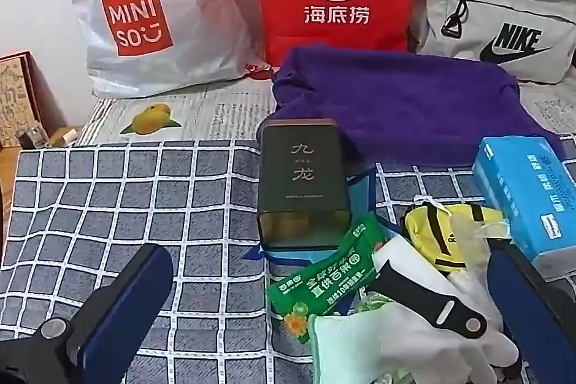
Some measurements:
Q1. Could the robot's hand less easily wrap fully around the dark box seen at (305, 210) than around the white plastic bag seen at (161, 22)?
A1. no

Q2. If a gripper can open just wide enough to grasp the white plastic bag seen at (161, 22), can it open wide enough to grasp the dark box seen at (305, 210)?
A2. yes

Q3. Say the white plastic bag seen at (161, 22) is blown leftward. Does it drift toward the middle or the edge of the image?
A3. the edge

